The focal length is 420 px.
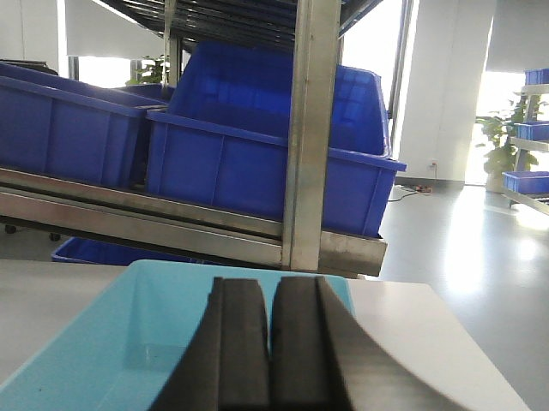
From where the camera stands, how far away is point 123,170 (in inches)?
31.90

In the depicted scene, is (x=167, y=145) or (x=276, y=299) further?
(x=167, y=145)

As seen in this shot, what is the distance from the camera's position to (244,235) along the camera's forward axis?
0.77m

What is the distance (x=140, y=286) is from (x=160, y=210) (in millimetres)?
296

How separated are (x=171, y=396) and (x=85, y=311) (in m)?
0.36

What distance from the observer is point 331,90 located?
682mm

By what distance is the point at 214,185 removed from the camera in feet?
2.65

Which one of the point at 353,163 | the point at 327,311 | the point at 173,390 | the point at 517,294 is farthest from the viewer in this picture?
the point at 517,294

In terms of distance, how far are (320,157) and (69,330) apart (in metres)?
0.47

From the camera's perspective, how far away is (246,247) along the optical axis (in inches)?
29.67

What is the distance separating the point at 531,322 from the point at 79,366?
7.569 feet

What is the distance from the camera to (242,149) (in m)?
0.79

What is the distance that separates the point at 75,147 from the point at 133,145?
10.0cm

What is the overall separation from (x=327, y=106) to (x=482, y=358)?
0.42m

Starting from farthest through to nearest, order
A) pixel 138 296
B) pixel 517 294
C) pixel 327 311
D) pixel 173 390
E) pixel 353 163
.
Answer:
pixel 517 294 → pixel 353 163 → pixel 138 296 → pixel 327 311 → pixel 173 390

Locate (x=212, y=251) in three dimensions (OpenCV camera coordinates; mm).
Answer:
(-109, 106, 754)

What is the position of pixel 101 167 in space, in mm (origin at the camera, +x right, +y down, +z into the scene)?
(-321, -45, 794)

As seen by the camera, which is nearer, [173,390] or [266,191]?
[173,390]

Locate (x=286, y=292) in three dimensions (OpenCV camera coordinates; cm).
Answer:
(0.3, 2.5, 10.3)

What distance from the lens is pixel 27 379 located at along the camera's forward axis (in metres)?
0.31

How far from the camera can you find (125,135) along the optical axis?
2.598 ft

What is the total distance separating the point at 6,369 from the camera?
0.44 meters

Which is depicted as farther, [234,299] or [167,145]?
[167,145]
